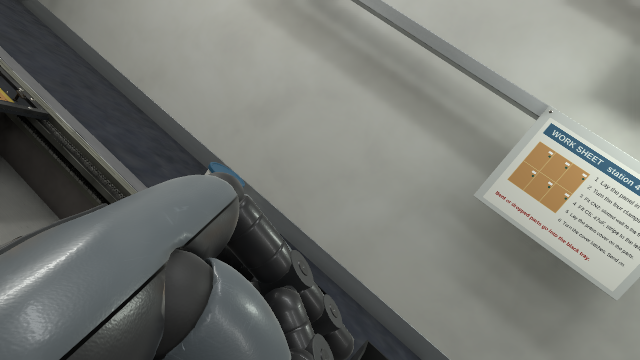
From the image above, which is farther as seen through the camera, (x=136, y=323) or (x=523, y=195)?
(x=523, y=195)

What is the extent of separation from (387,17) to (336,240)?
566mm

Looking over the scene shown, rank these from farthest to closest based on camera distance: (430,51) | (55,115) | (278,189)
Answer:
(278,189), (430,51), (55,115)

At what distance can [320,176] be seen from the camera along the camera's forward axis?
986 mm

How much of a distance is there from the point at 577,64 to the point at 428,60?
0.33 m

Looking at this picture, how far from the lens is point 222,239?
0.359 feet

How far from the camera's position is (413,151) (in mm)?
921

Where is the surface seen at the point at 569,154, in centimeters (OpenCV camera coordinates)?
(50.7, -5.2, 74.0)

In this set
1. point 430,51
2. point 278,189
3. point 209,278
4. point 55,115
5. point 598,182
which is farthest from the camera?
point 278,189

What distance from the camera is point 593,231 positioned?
72.5cm

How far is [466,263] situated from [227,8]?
3.176 ft

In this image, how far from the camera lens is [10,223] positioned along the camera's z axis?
1.900 ft

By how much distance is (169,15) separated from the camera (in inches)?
44.62

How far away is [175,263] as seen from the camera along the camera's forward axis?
82 mm

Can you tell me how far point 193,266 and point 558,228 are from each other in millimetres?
839

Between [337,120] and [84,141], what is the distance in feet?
1.89

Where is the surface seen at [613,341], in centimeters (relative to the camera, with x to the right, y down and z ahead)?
(64.0, 35.2, 79.4)

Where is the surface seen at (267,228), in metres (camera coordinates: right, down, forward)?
(-0.020, 0.019, 0.142)

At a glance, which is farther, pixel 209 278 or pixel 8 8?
pixel 8 8

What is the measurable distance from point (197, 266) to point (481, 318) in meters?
0.94

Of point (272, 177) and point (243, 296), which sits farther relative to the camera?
point (272, 177)

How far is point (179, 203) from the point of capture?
0.10 meters

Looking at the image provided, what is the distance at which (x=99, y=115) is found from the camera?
0.81 m
